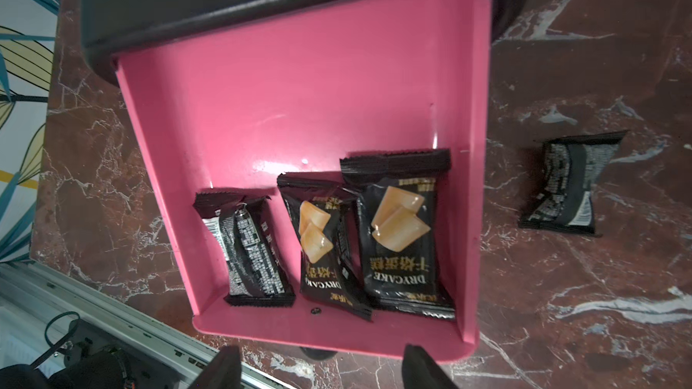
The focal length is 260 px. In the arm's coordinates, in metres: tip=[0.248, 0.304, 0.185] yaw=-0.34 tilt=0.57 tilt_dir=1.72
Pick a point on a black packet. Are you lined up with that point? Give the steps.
Black packet: pixel (576, 157)
Going straight down, the gripper lands at: (350, 308)
Gap right in the image ≈ 0.149 m
Gap up in the image ≈ 0.091 m
Image right, in the arm's axes = (cos(yaw), sin(yaw)) = (cos(-0.34), sin(-0.34)) = (0.943, -0.333)
Image up, in the arm's axes = (-sin(yaw), cos(yaw)) = (0.333, 0.943)
Move = gap right × image right + gap up × image up = 0.149 × (0.943, -0.333) + 0.091 × (0.333, 0.943) = (0.171, 0.036) m
New position = tip + move = (0.248, 0.304) + (0.171, 0.036) = (0.419, 0.340) m
Distance to move = √(0.171² + 0.036²) = 0.175 m
Lined up (within 0.02 m)? 0.175 ≥ 0.02, so no
